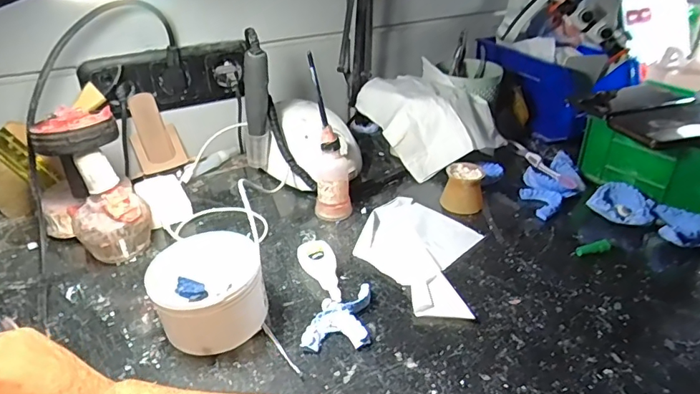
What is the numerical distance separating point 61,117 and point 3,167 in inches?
6.26

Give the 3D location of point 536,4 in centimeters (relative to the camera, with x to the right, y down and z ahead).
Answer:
(26.9, -27.7, 70.7)

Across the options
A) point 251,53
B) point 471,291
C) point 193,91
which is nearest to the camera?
point 471,291

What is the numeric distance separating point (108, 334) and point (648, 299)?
0.493m

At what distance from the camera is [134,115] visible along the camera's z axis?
25.41 inches

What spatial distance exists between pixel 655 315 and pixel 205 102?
0.584 m

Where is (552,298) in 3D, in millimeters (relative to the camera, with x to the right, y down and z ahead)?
(193, 96, 464)

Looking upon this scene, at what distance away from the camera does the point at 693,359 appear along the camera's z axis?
40.2cm

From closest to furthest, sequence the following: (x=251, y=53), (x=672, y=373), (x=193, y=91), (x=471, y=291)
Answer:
(x=672, y=373) → (x=471, y=291) → (x=251, y=53) → (x=193, y=91)

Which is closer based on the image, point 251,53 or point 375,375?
point 375,375

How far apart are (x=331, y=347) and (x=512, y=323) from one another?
163 millimetres

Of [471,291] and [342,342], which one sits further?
[471,291]

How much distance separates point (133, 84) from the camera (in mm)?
637

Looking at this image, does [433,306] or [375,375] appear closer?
[375,375]

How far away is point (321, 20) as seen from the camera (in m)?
0.713

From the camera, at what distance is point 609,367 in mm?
397

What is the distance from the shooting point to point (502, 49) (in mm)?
771

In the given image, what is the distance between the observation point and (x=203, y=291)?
447 millimetres

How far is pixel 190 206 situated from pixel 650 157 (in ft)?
1.781

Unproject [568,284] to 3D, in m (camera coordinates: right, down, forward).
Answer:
(0.213, 0.086, 0.477)

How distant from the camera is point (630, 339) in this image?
0.419m

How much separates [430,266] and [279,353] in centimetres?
17.9

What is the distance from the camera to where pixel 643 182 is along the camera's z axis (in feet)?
1.933
